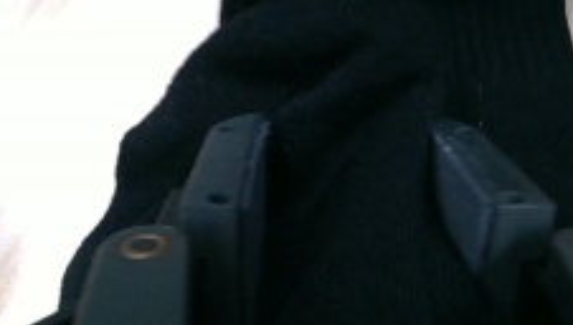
[request] Is the spot at [505, 288] or the spot at [315, 52] the nearer one?
[reply] the spot at [505, 288]
[request] hey which is further back, the spot at [160, 74] or the spot at [270, 107]
[reply] the spot at [160, 74]
[request] Measure the spot at [477, 90] to the spot at [495, 255], straight line.
[reply] 0.052 metres
[request] I'd like the distance from the camera to the spot at [313, 151].
[reply] 0.109 metres
[request] Depth estimate for the spot at [477, 90], please.
[reply] 0.117 metres
[request] The spot at [495, 255] — depth?
[reply] 0.075 metres
[request] How far are the spot at [160, 74] and the spot at [313, 151] from each other?
[reply] 0.050 metres
